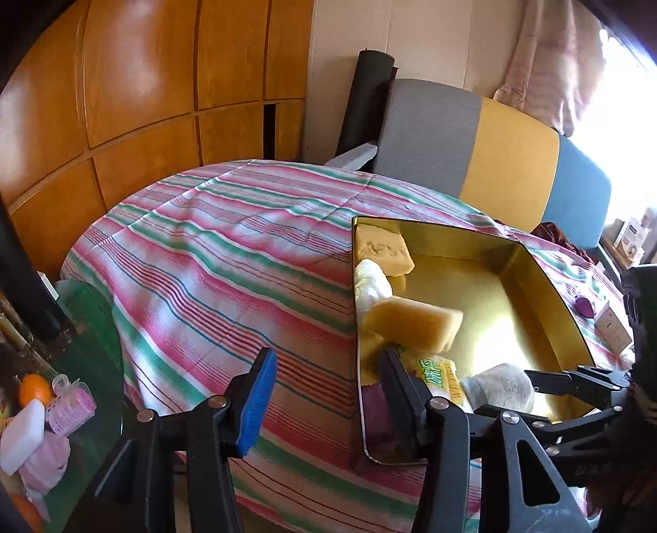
What is the Euclidean distance between the surface at <313, 395> and the surface at <266, 316>?
A) 0.05 m
B) 0.09 m
B) 0.09 m

How far does the surface at <407, 77> lie from the point of view of this shot?
A) 0.83 m
B) 0.43 m
C) 0.22 m
A) 0.83 m

Distance from camera to the surface at <483, 123> minus distance to the surface at <388, 310>: what is it?
A) 2.38 m
B) 0.50 m
C) 1.10 m
D) 0.23 m
B) 0.50 m

how far between the surface at <407, 77> and the surface at <483, 123>
A) 2.02 m
B) 0.21 m
C) 0.95 m
D) 0.44 m
D) 0.44 m

Between the surface at <313, 395> and the surface at <266, 316>, which is further from where the shot was taken?
A) the surface at <266, 316>
B) the surface at <313, 395>
A) the surface at <266, 316>

The surface at <334, 361> or the surface at <377, 92>: which one is nearer the camera?
A) the surface at <334, 361>
B) the surface at <377, 92>
A) the surface at <334, 361>

